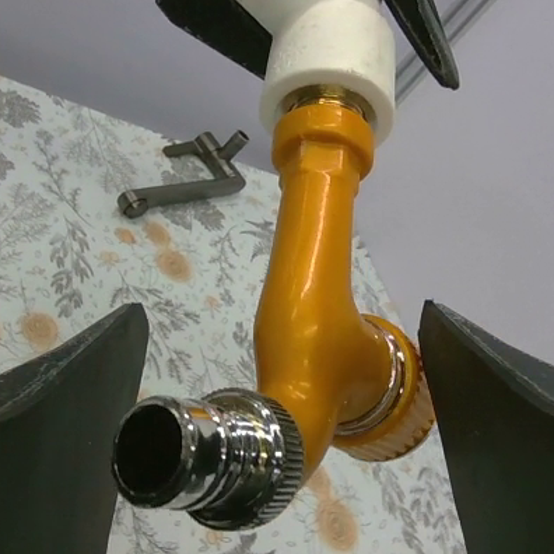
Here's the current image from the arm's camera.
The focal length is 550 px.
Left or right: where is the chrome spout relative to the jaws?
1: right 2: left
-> 2
